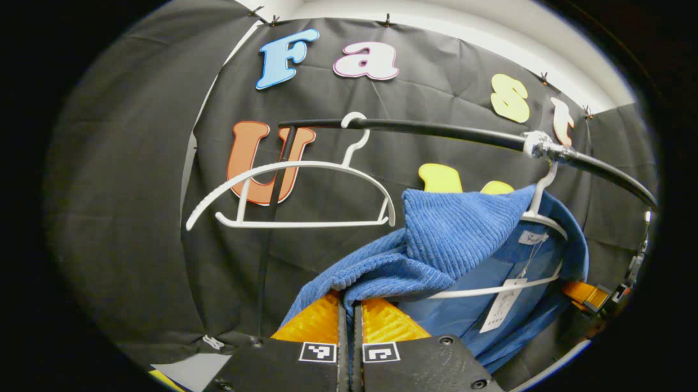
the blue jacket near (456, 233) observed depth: 10.9 cm
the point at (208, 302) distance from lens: 65.2 cm
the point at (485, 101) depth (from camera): 49.2 cm
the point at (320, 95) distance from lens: 54.8 cm
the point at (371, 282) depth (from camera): 11.1 cm
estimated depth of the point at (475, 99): 50.0 cm
